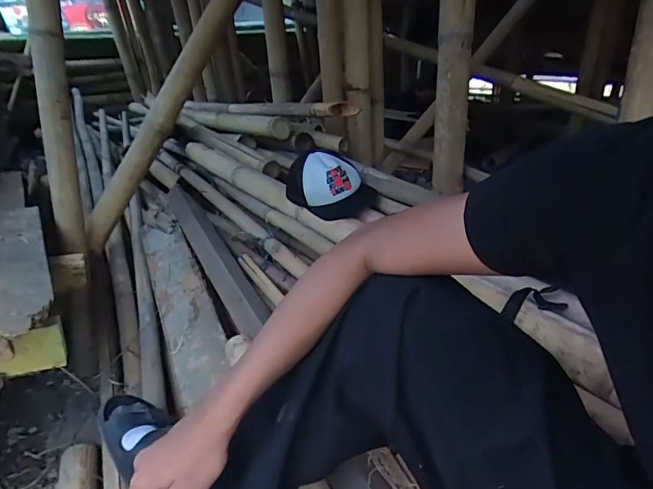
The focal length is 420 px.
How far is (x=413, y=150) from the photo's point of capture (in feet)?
5.602

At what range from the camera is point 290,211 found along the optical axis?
1089 mm

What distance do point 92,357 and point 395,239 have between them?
41.18 inches

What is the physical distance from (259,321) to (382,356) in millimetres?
486

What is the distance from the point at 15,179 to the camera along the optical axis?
1.192 meters

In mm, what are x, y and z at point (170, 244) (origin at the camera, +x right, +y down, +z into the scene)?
(-397, -1, 1078)

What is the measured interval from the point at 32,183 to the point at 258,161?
0.655 meters

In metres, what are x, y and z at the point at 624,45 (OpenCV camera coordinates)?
(1.537, -1.027, 2.184)

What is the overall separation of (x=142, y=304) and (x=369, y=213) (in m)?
0.568

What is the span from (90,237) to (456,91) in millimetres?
1007

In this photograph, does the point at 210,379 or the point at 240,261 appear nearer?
the point at 210,379

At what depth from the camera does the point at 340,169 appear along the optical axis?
1047 millimetres

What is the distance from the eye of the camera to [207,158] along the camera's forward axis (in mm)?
1455

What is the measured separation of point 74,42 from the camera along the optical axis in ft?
7.783

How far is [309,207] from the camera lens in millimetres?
1047

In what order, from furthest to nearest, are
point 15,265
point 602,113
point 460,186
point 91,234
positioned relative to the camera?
point 602,113 > point 460,186 > point 91,234 > point 15,265

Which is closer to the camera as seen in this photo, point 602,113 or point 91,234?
point 91,234

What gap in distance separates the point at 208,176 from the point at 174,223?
38.5cm

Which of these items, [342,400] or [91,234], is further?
[91,234]

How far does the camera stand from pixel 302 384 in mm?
414

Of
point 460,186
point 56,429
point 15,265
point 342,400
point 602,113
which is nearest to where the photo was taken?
point 342,400

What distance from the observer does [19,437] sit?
3.107 ft

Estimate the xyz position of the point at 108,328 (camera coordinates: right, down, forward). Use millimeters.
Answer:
(-581, 225, 1127)
